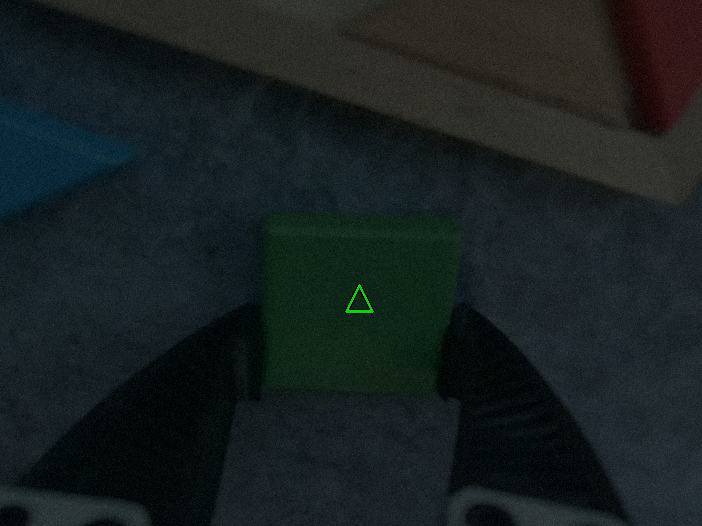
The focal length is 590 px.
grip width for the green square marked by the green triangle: 0.034 m.
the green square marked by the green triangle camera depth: 0.105 m.
